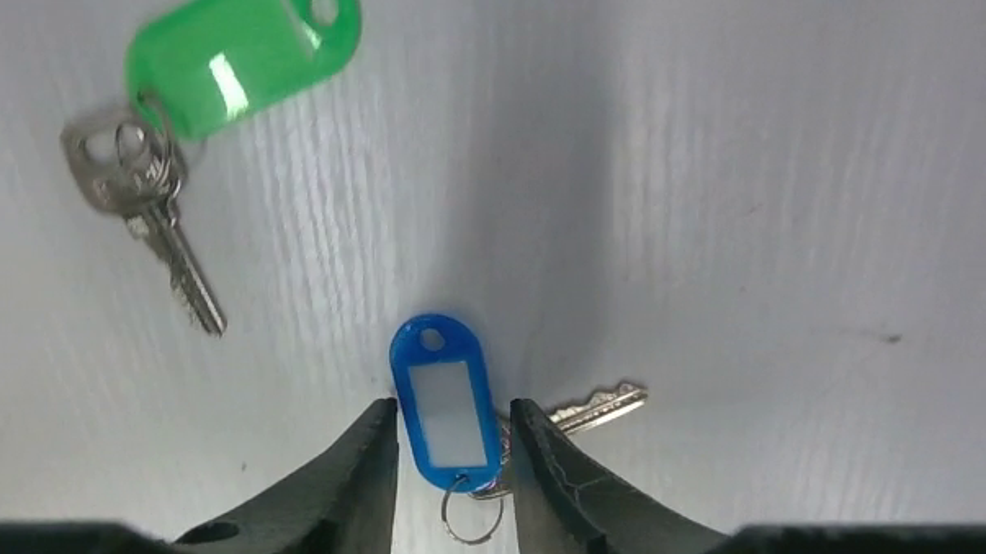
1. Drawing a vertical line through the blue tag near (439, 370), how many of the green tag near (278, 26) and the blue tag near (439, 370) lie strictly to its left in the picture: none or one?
one
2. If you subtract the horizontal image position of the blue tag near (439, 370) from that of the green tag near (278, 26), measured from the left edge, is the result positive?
no
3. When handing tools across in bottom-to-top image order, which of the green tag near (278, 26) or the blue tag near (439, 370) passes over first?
the blue tag
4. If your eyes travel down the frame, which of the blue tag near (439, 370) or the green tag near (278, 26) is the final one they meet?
the blue tag
